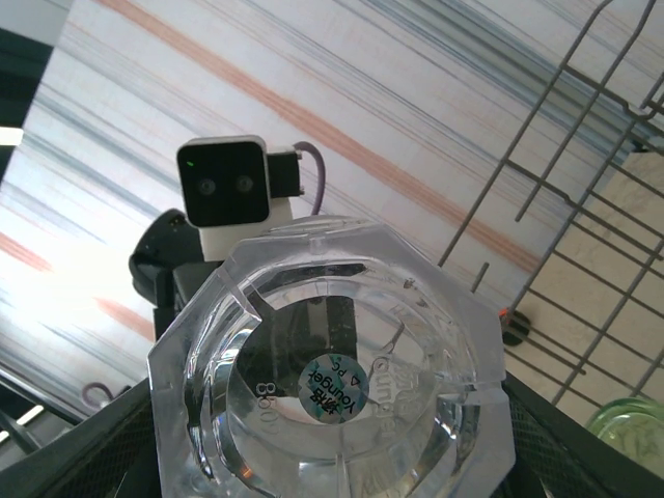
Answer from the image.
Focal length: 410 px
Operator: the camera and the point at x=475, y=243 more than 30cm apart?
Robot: Yes.
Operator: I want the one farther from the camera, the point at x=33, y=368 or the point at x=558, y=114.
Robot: The point at x=33, y=368.
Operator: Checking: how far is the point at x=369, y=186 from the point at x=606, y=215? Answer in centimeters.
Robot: Approximately 36.8cm.
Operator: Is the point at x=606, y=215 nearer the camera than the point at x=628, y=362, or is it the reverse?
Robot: The point at x=628, y=362.
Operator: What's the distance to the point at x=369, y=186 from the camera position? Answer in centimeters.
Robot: Approximately 73.4cm.
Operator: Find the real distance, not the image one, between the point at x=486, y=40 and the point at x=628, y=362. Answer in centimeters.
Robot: Approximately 49.8cm.
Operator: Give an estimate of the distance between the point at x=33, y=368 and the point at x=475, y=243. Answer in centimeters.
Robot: Approximately 96.0cm.
